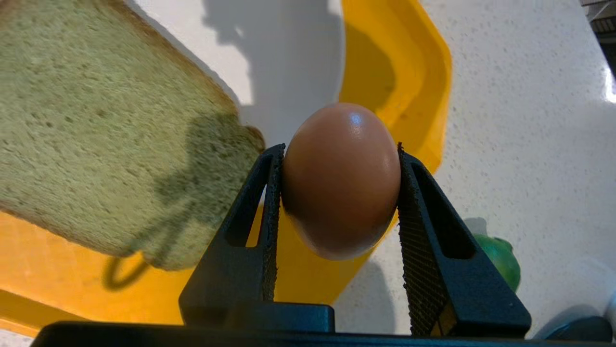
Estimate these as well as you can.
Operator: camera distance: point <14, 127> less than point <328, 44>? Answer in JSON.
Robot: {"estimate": true}
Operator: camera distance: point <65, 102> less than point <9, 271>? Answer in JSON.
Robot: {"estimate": true}
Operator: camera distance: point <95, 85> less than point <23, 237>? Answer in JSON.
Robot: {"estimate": true}
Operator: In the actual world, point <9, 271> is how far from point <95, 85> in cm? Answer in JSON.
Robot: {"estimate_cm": 12.1}
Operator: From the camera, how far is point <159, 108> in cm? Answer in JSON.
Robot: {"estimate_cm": 14.5}
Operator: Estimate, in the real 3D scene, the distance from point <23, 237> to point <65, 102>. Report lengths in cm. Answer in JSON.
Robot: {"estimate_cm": 9.0}
